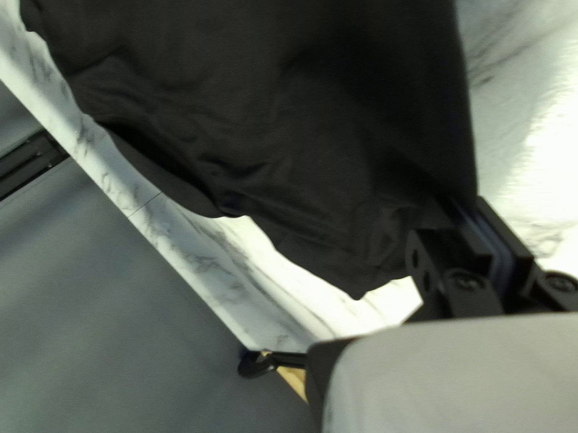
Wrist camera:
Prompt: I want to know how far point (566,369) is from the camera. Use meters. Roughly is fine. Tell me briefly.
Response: Point (566,369) appears at a camera distance of 0.07m.

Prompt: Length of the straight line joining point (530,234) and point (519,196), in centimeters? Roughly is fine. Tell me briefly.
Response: From point (530,234) to point (519,196) it is 3cm.

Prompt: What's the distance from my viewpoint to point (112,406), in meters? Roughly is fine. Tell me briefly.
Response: Point (112,406) is at a depth of 0.64m.

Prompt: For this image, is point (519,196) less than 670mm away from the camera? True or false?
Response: true

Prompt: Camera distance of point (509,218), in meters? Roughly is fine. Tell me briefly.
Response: The distance from the camera to point (509,218) is 0.29m.

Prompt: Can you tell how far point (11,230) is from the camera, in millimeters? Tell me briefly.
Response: Looking through the camera, point (11,230) is about 613mm away.

